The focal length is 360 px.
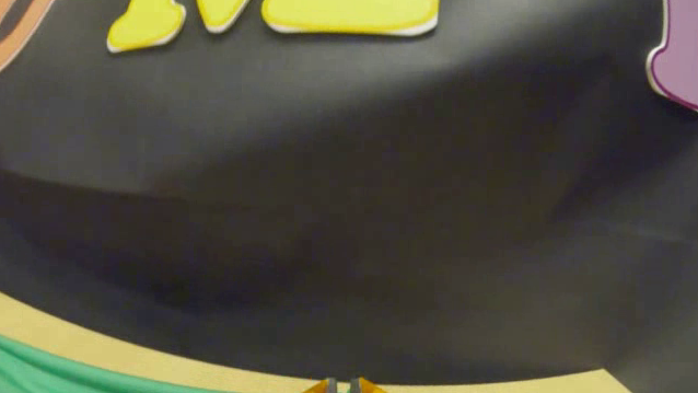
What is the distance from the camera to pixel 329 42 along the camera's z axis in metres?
0.255

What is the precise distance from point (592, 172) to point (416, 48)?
193mm

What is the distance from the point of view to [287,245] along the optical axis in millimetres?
294

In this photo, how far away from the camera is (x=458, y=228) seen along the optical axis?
281mm

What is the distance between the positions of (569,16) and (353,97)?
21.1 cm

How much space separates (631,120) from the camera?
0.235 m

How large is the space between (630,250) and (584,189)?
0.101 meters

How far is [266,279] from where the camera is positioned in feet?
0.994

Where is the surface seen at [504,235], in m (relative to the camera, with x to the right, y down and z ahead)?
(0.135, 0.037, 0.279)

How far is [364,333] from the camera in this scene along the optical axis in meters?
0.310

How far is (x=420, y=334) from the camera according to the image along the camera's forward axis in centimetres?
30.6

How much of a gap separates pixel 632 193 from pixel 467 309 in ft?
0.688

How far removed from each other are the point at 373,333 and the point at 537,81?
0.294 m

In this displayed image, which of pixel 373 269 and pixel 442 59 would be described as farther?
pixel 373 269

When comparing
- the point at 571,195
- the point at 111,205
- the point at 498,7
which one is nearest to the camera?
the point at 498,7

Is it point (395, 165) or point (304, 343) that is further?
point (304, 343)

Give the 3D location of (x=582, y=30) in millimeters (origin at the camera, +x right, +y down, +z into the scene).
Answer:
(200, -170, 220)

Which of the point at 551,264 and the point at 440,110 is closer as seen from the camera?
the point at 440,110

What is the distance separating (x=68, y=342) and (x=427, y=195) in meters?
0.414

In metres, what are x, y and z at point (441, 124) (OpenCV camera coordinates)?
(0.071, -0.064, 0.259)

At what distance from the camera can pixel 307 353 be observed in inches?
12.55

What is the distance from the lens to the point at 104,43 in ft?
0.909

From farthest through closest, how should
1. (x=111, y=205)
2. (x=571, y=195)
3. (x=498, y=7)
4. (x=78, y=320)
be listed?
(x=78, y=320)
(x=111, y=205)
(x=571, y=195)
(x=498, y=7)
